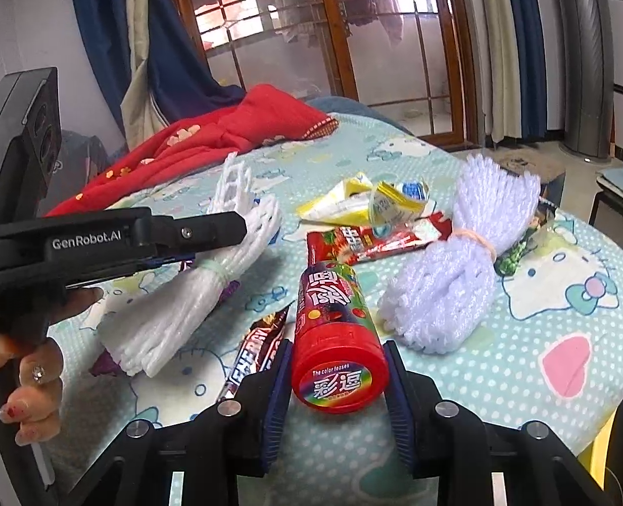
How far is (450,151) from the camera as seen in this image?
183.5cm

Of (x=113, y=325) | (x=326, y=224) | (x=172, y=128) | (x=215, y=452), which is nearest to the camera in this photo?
(x=215, y=452)

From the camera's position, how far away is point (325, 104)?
1.279 metres

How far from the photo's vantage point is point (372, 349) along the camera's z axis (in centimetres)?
9.9

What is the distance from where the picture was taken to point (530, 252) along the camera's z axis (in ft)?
0.581

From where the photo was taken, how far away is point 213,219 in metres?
0.153

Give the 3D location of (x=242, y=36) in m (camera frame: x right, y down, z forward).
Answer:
(-0.419, -1.244, 1.435)

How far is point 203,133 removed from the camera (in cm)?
54.9

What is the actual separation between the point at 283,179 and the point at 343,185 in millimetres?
134

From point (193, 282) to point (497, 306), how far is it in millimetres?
164

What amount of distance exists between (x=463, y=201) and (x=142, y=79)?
4.621 feet

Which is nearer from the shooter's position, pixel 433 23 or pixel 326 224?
pixel 326 224

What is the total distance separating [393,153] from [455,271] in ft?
0.919

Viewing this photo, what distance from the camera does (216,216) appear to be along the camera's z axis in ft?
0.509

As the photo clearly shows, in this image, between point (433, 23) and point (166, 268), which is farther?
point (433, 23)

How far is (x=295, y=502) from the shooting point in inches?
3.78

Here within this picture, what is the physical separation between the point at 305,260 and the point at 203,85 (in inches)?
58.92

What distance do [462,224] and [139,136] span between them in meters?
1.392

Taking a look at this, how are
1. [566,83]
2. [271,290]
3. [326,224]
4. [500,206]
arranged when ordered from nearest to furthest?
[500,206] → [271,290] → [326,224] → [566,83]

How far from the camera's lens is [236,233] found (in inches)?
6.46

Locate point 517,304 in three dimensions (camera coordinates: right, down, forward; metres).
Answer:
(0.117, 0.028, 0.147)

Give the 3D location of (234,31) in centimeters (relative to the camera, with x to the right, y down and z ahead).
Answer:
(-46.9, -127.6, 140.7)

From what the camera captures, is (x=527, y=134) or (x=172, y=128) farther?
(x=527, y=134)
